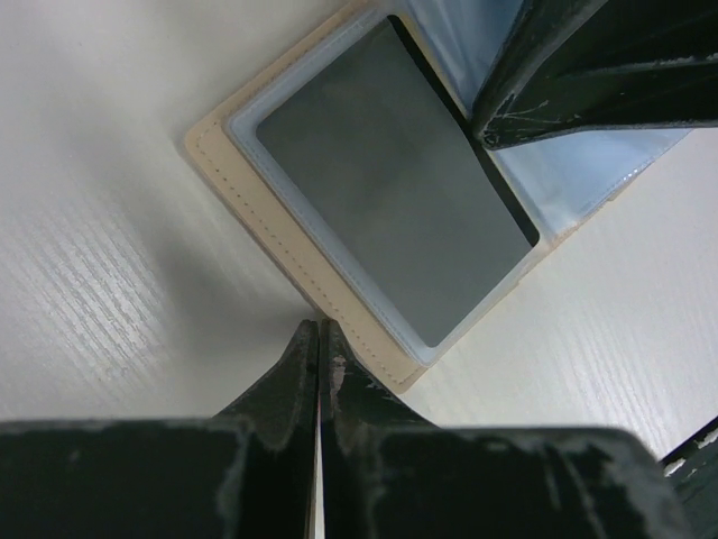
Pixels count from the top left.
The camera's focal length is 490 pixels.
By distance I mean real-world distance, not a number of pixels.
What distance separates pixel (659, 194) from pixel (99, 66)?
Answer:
19.1 centimeters
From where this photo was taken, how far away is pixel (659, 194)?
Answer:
18.5 centimeters
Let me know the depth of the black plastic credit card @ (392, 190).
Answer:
14.5 centimeters
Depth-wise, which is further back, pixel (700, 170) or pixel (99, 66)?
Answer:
Pixel (700, 170)
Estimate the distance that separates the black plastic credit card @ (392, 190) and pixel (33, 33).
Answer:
10.3 centimeters
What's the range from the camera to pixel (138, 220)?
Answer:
13.0 centimeters
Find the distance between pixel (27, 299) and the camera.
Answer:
12.4 centimeters
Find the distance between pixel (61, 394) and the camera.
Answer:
13.0 centimeters
